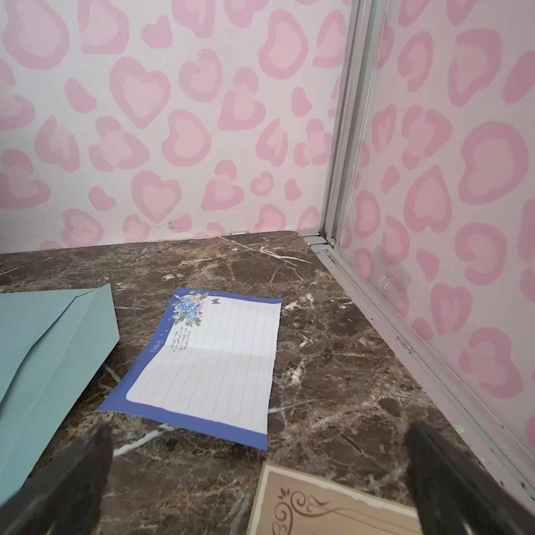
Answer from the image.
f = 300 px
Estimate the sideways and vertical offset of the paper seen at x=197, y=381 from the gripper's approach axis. Left: 0.051 m, down: 0.098 m
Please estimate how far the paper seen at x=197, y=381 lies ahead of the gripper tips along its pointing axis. 0.117 m
